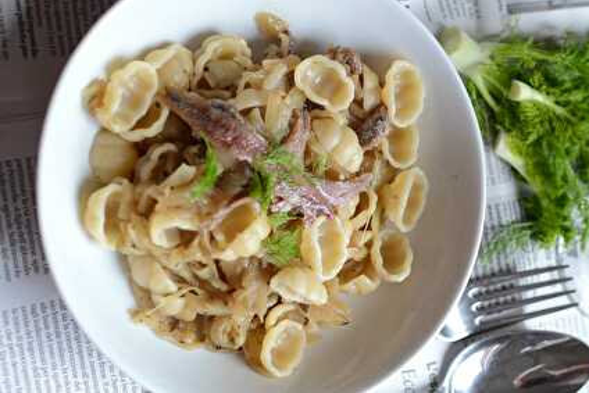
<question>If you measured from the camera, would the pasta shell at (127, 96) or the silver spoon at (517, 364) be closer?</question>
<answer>the pasta shell</answer>
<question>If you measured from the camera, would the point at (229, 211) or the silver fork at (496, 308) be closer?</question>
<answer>the point at (229, 211)</answer>
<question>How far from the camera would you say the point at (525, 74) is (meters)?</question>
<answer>0.572m</answer>
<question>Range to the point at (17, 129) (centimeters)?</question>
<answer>50.1cm</answer>
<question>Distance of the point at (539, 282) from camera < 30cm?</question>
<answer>no</answer>
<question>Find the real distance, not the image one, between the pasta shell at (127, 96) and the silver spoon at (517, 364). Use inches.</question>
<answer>8.8in</answer>
